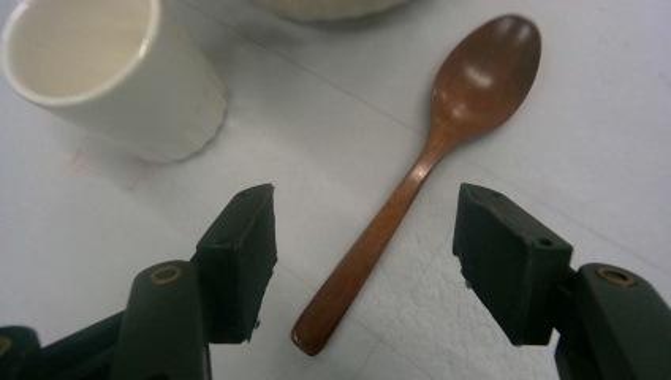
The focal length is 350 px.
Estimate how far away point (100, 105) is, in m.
0.122
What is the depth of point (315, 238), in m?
0.166
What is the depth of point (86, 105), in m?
0.120
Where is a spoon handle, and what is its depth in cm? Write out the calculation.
Location: (325, 312)
Endpoints: (301, 348), (431, 153)
Apparent size = √((431 - 301)² + (348 - 153)²) = 234 px
Real size ≈ 10.4 cm
Distance from the camera = focal length × real size / apparent size = 350 × 10.4 / 234 = 15.6 cm
